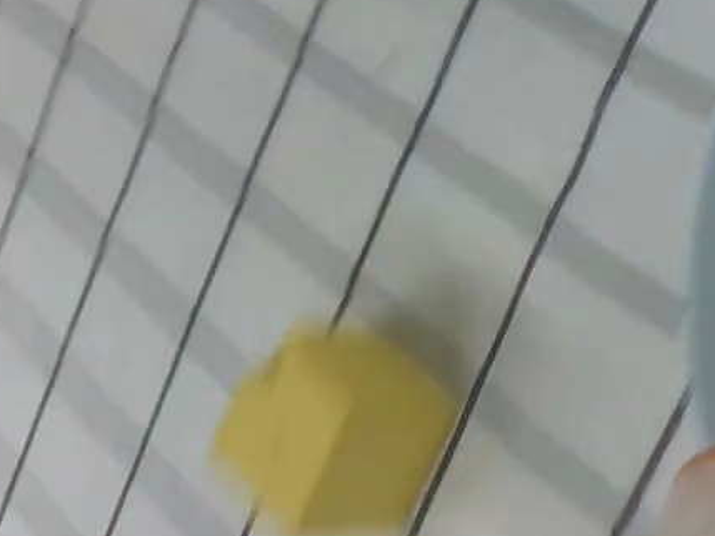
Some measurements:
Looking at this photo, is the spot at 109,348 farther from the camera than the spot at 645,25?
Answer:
Yes.
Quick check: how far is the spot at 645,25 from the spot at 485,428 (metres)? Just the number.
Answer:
0.094
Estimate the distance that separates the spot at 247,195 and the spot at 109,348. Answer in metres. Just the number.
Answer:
0.071
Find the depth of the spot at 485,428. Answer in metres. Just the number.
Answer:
0.331
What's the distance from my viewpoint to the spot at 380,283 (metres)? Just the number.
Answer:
0.360
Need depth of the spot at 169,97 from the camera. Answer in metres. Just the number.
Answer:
0.427
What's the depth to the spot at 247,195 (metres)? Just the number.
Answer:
0.399
